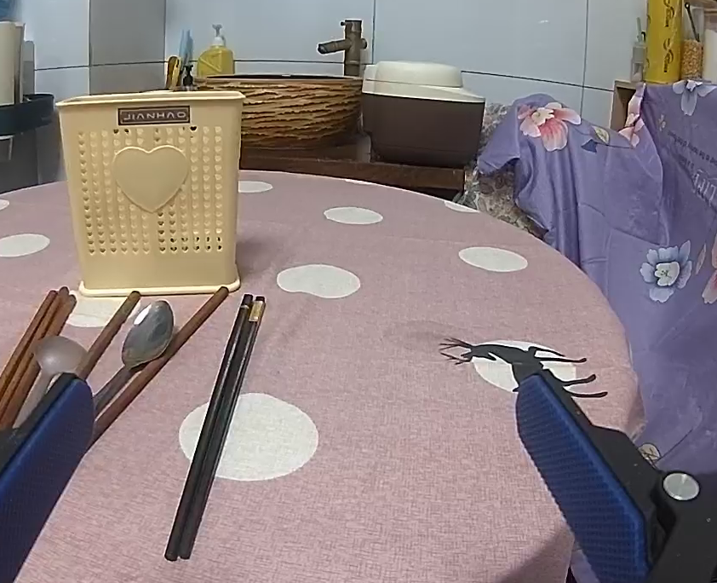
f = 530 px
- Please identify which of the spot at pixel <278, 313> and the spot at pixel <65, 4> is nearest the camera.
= spot at pixel <278, 313>
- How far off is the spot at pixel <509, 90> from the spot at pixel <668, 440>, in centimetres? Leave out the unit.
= 98.3
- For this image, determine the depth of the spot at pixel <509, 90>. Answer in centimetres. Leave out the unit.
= 130.1
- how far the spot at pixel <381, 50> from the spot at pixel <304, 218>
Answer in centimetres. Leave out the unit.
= 87.7
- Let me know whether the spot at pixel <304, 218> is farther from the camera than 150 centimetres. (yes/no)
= no
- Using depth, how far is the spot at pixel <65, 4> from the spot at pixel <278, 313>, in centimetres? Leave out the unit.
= 99.4
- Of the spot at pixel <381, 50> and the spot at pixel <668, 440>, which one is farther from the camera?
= spot at pixel <381, 50>
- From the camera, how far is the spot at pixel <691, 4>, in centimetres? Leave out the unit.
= 96.1
